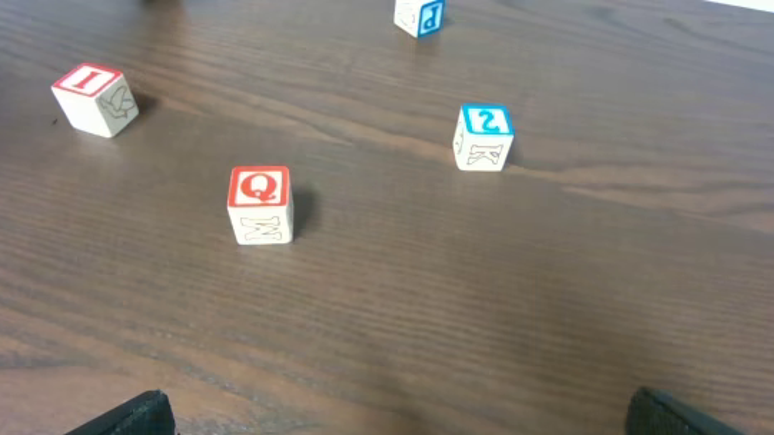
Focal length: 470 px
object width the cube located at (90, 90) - 1.7 inches
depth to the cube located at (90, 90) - 10.9 inches
